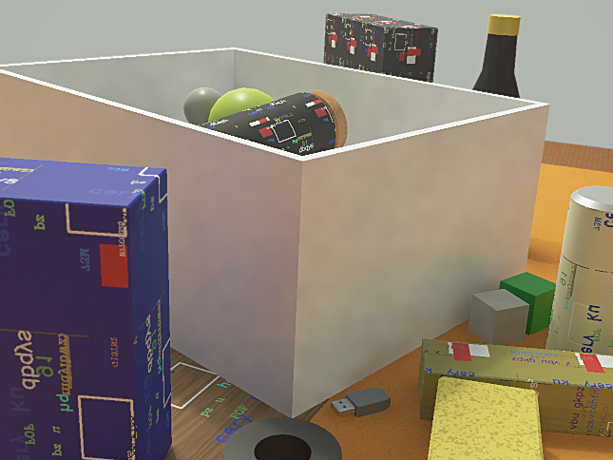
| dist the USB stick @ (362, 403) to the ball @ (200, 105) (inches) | 15 |
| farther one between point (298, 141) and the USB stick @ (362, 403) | point (298, 141) |
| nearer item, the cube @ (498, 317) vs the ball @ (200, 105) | cube |
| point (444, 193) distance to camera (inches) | 22 |
